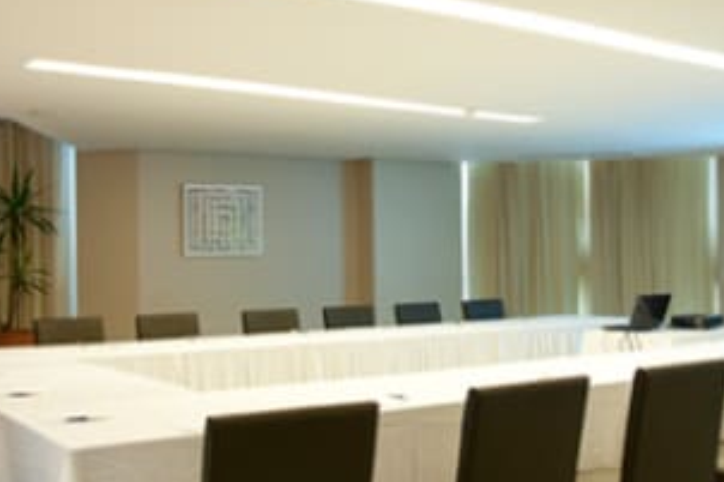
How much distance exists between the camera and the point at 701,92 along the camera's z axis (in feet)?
19.6

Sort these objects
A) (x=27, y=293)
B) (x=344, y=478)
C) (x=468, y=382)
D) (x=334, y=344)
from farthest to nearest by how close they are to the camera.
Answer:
(x=27, y=293) → (x=334, y=344) → (x=468, y=382) → (x=344, y=478)

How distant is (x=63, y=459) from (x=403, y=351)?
3541 mm

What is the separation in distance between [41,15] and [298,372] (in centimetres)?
260

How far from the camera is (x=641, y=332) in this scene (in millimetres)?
6139

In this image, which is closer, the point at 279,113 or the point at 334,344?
the point at 334,344

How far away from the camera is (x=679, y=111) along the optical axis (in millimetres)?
6779

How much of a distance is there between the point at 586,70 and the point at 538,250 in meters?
5.77

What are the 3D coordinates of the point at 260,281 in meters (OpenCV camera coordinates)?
(-1.09, 0.43, 9.32)

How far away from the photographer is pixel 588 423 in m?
3.62

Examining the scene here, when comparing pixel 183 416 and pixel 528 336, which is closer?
pixel 183 416

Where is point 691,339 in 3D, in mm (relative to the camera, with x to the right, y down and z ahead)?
(2186, 655, 5967)

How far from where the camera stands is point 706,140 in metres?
8.67

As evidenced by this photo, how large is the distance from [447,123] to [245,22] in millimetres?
3512

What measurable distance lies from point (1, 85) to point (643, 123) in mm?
5001

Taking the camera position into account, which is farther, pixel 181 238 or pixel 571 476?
pixel 181 238

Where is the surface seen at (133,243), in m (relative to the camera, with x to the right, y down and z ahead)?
(-2.24, 0.02, 8.50)

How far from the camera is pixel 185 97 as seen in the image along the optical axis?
578cm

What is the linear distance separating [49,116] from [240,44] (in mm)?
2804

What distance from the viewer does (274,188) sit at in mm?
9466

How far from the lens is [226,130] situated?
7427 millimetres

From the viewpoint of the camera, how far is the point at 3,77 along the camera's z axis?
5.14 meters

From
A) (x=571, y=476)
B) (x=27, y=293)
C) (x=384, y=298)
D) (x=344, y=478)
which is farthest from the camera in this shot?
(x=384, y=298)
